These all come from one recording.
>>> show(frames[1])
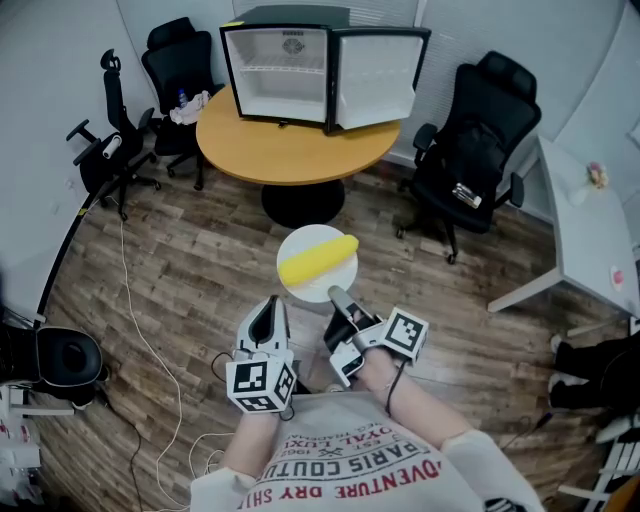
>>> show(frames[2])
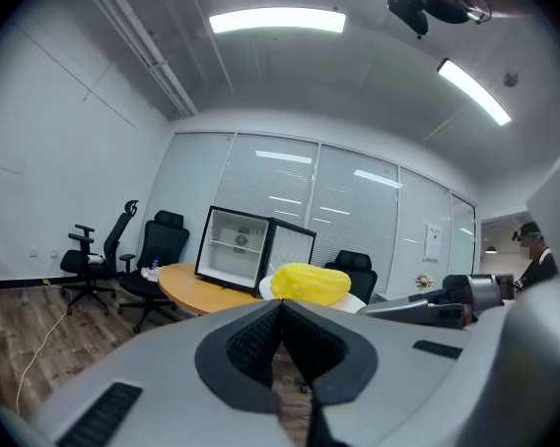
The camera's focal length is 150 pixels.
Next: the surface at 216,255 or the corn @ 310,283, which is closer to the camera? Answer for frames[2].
The corn @ 310,283 is nearer.

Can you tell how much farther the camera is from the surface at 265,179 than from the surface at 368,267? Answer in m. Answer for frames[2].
The gap is 0.41m.

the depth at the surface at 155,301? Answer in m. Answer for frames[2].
About 1.18m from the camera.

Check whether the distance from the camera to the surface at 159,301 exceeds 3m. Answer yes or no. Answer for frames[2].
no

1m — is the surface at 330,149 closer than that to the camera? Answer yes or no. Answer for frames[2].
no

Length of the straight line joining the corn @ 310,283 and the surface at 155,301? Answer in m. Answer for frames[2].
The distance is about 1.85m.

